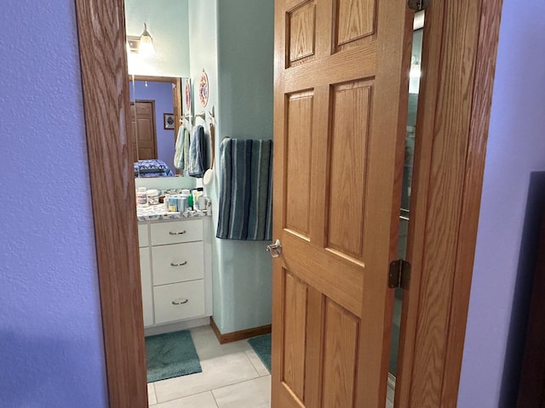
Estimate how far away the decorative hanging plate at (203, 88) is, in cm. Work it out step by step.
Endpoints: (203, 69), (203, 106)
Actual size ≈ 26.1 cm
Apparent size = 106 - 69 = 37 px
Focal length ≈ 380 px
Depth = focal length × actual size / apparent size = 380 × 26.1 / 37 = 268.1 cm
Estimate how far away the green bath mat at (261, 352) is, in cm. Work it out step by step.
Endpoints: (269, 333), (269, 372)
Actual size ≈ 26.2 cm
Apparent size = 372 - 333 = 39 px
Depth = focal length × actual size / apparent size = 380 × 26.2 / 39 = 255.3 cm
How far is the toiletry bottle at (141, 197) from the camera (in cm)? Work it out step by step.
Endpoints: (141, 186), (141, 205)
Actual size ≈ 13.7 cm
Apparent size = 205 - 186 = 19 px
Depth = focal length × actual size / apparent size = 380 × 13.7 / 19 = 274.0 cm
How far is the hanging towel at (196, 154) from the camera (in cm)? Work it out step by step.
Endpoints: (199, 124), (196, 177)
Actual size ≈ 37.7 cm
Apparent size = √((199 - 196)² + (177 - 124)²) = 53 px
Depth = focal length × actual size / apparent size = 380 × 37.7 / 53 = 270.3 cm
